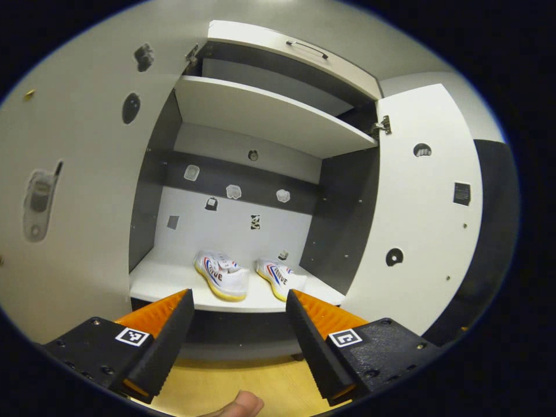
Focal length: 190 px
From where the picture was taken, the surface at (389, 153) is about 34.7 centimeters away.
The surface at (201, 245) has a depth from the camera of 50.6 centimeters.
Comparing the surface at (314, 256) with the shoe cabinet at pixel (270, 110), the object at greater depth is the surface at (314, 256).
